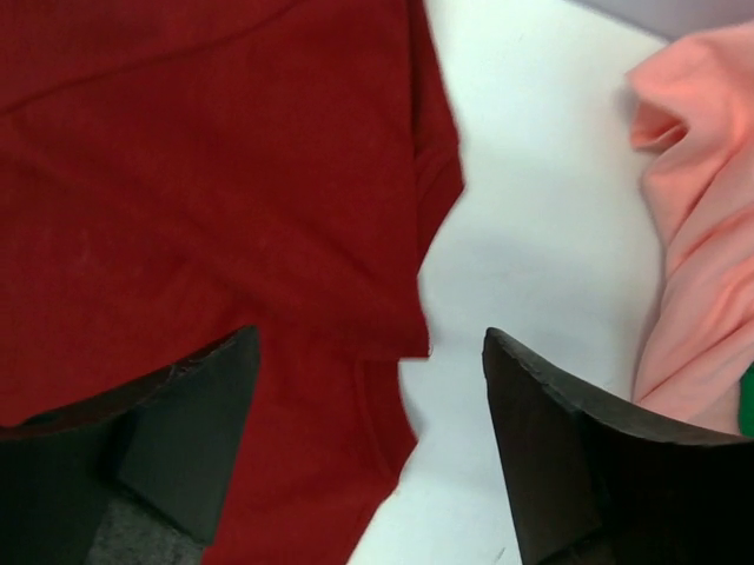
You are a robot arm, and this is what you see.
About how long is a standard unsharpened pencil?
About 19 centimetres
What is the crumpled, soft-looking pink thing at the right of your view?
It is a piece of fabric, possibly a garment.
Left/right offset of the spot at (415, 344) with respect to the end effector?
right 0.8 in
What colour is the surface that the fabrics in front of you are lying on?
White
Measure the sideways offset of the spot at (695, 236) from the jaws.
right 6.2 in
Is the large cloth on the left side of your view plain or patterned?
Plain, with no print
